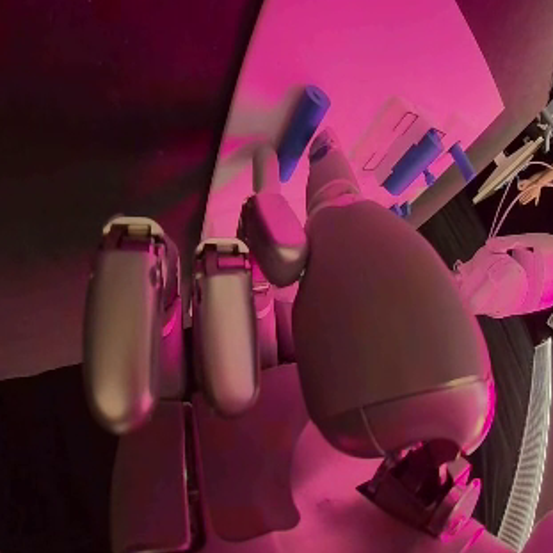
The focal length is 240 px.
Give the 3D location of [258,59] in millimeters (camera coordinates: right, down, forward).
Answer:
(-10, -71, 82)

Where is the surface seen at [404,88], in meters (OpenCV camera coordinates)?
(0.086, -0.101, 0.124)

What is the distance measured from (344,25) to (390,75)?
0.173ft

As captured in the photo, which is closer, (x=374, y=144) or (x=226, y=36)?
(x=226, y=36)

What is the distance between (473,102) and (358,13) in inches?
8.18

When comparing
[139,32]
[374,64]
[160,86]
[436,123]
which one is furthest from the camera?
[436,123]

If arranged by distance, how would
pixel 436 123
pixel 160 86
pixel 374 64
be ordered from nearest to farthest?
pixel 160 86 → pixel 374 64 → pixel 436 123

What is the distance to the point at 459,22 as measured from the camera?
83 millimetres

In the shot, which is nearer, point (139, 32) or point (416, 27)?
point (139, 32)

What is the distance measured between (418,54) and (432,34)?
0.014 metres

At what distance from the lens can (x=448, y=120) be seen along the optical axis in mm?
178

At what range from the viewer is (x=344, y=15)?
0.242 feet

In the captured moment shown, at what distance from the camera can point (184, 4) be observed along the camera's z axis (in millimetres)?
56

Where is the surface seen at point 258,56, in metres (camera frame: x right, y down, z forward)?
(-0.010, -0.071, 0.080)

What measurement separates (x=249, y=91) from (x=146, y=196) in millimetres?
77

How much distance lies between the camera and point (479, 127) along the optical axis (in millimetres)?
227

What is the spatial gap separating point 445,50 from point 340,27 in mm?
95

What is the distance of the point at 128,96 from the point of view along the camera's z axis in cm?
7.6

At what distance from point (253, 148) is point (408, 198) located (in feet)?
0.966

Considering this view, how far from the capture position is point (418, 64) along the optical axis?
10.9 centimetres

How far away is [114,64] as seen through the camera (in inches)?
2.48

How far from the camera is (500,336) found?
5.021ft

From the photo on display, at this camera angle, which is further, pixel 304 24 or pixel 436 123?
pixel 436 123
